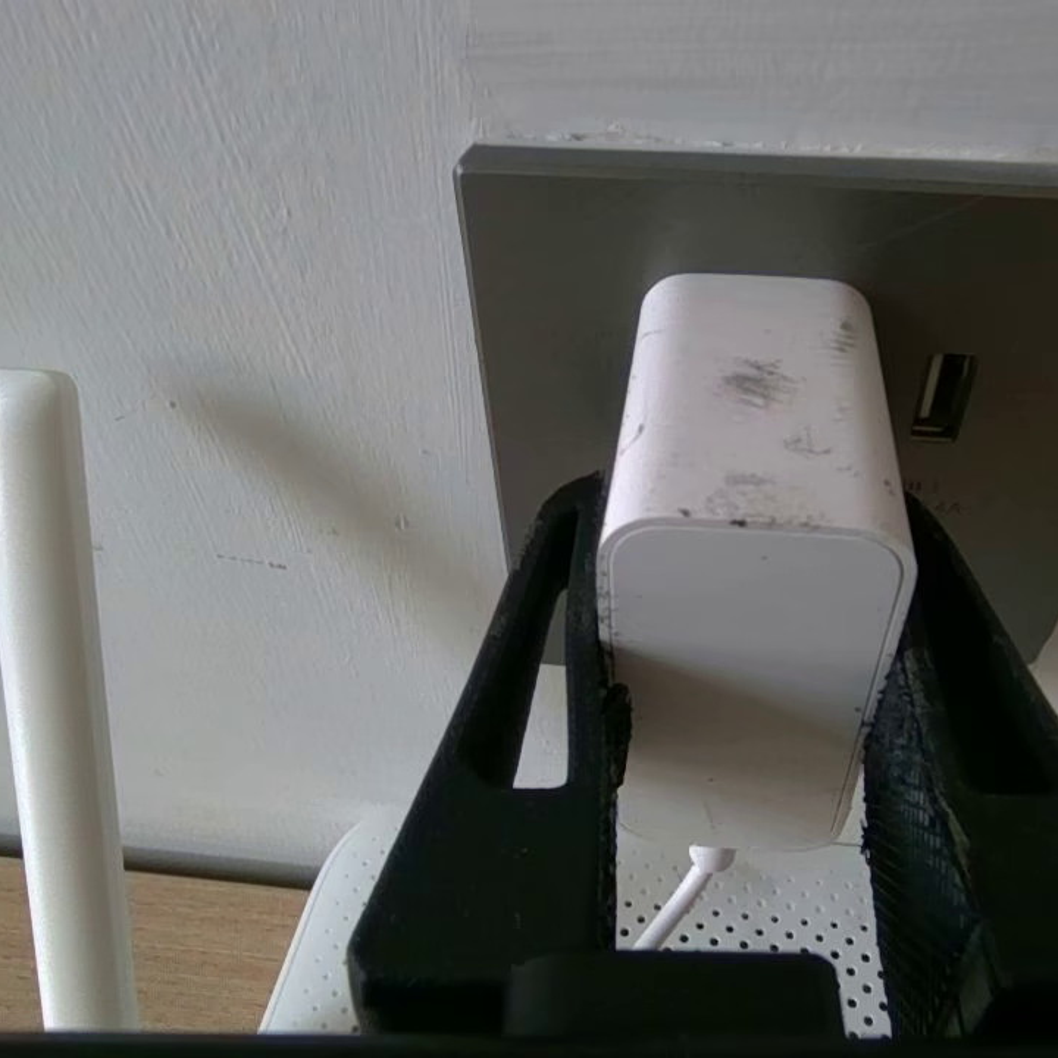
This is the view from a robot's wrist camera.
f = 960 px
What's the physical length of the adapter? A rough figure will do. I'd put the adapter at 3 inches.
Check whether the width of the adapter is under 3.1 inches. yes
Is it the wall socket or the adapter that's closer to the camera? It looks like the adapter is nearer.
